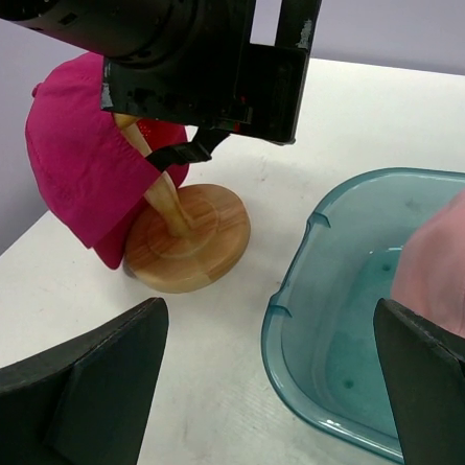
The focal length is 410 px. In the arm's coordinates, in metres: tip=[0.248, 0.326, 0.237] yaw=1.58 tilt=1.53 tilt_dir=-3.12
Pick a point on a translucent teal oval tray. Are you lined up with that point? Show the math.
Translucent teal oval tray: pixel (318, 336)
Spot straight below the gripper: (325, 419)
Gap right in the image ≈ -0.010 m
Gap up in the image ≈ 0.095 m
Image right, in the arm's axes = (cos(yaw), sin(yaw)) = (cos(1.58), sin(1.58)) = (-0.009, 1.000)
Image up, in the arm's axes = (-sin(yaw), cos(yaw)) = (-1.000, -0.009)
Move = gap right · image right + gap up · image up = -0.010 · (-0.009, 1.000) + 0.095 · (-1.000, -0.009) = (-0.095, -0.011) m
Target = tip + move = (0.248, 0.326) + (-0.095, -0.011) = (0.153, 0.315) m
Length of the move = √((-0.095)² + (-0.011)²) = 0.096 m
Lined up (within 0.02 m)? 0.096 ≥ 0.02, so no
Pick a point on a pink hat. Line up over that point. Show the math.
Pink hat: pixel (95, 178)
Spot straight below the gripper: (325, 419)
Gap right in the image ≈ -0.154 m
Gap up in the image ≈ 0.167 m
Image right, in the arm's axes = (cos(yaw), sin(yaw)) = (cos(1.58), sin(1.58)) = (-0.009, 1.000)
Image up, in the arm's axes = (-sin(yaw), cos(yaw)) = (-1.000, -0.009)
Move = gap right · image right + gap up · image up = -0.154 · (-0.009, 1.000) + 0.167 · (-1.000, -0.009) = (-0.166, -0.156) m
Target = tip + move = (0.248, 0.326) + (-0.166, -0.156) = (0.082, 0.170) m
Length of the move = √((-0.166)² + (-0.156)²) = 0.228 m
Lined up before moving (within 0.02 m)? 0.228 ≥ 0.02, so no
